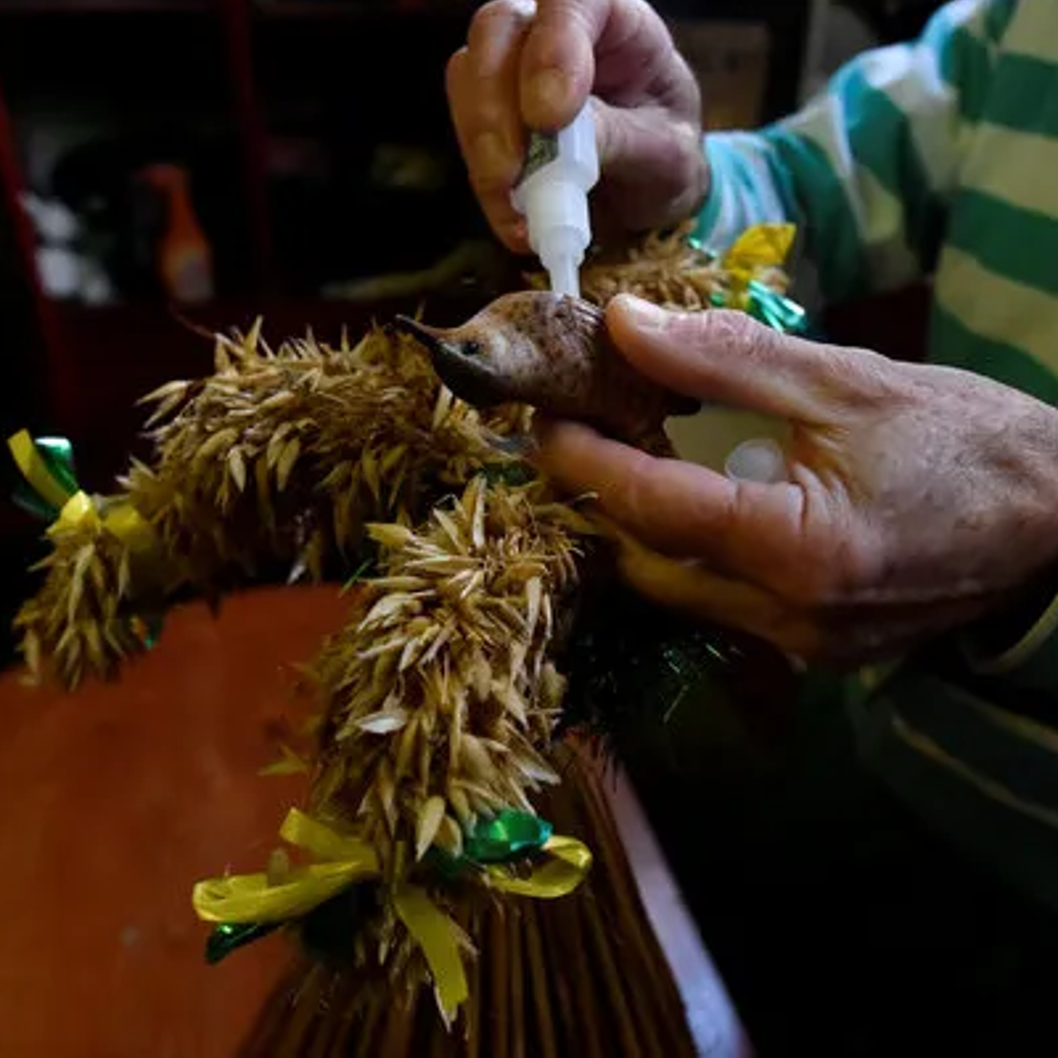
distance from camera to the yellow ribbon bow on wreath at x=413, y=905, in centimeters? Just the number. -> 40
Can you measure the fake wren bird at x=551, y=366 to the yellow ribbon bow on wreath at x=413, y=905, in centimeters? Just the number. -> 16
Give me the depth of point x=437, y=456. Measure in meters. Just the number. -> 0.47
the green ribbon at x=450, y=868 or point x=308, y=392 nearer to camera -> green ribbon at x=450, y=868
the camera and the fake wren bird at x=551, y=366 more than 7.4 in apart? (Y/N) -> Y.
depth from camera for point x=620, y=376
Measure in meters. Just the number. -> 0.46
